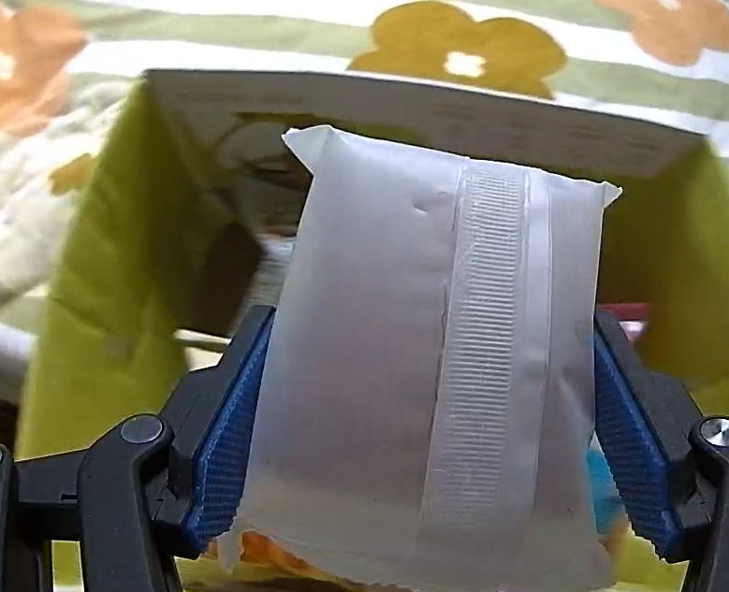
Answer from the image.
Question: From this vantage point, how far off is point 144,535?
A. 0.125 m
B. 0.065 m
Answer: B.

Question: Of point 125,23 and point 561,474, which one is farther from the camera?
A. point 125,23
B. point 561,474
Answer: A.

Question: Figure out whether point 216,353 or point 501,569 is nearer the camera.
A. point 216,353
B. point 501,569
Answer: B.

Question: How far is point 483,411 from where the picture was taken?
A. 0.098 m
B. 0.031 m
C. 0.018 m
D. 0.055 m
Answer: A.

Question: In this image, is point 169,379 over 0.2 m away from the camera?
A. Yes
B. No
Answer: A.

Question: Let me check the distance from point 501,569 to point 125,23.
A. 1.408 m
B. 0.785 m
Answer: B.

